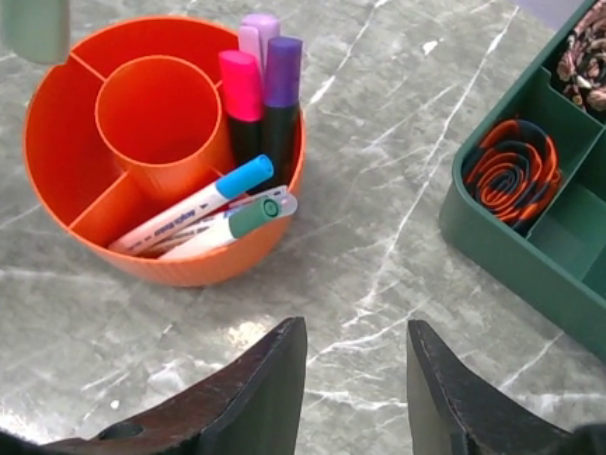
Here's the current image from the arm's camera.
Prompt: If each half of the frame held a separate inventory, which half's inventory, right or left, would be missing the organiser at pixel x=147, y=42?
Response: right

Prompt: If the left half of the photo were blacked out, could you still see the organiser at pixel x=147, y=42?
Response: no

